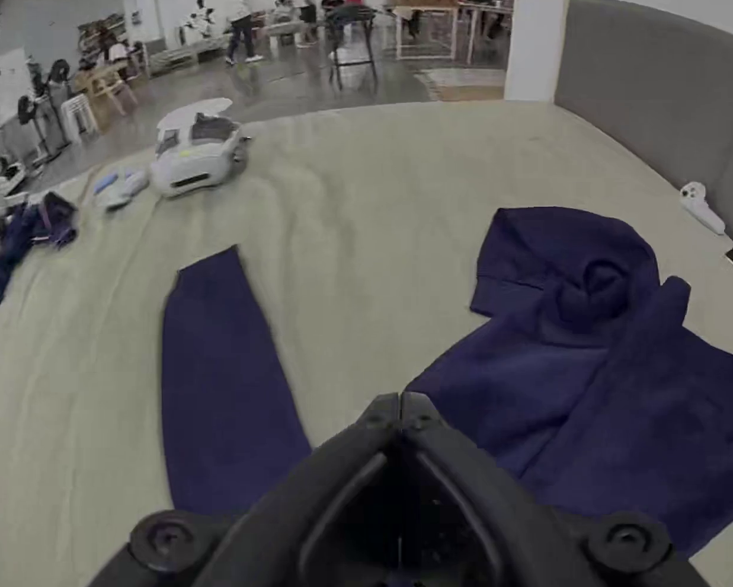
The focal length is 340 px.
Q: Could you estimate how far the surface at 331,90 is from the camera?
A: Approx. 104.6 inches.
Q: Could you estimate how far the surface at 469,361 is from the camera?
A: Approx. 11.3 inches.
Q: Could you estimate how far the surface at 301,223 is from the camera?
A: Approx. 18.4 inches.
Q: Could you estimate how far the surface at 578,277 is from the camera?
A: Approx. 13.2 inches.
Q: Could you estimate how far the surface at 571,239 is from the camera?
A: Approx. 14.5 inches.
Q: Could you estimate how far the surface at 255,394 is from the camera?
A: Approx. 11.9 inches.
